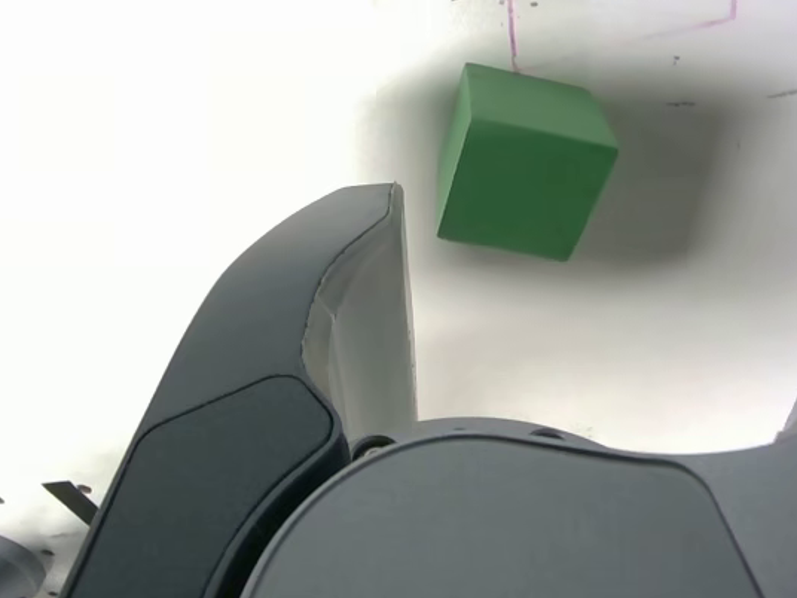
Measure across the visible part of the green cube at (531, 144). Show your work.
Physical span ≈ 5.3 cm
Endpoints: (507, 250), (546, 81)
Span in the image = √((546 - 507)² + (250 - 81)²) = 173 px
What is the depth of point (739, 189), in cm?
19.8
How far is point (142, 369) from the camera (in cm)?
27.2
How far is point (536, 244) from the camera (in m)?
0.17
